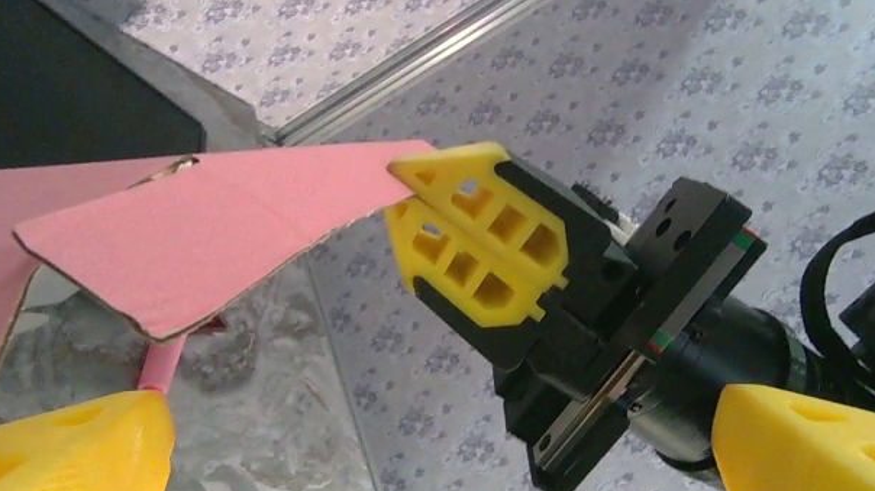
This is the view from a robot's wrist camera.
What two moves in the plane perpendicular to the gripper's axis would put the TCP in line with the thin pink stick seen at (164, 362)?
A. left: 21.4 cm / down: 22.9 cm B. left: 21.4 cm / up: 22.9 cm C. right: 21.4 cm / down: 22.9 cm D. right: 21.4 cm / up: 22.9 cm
A
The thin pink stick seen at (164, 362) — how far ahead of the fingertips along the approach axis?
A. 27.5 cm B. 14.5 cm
A
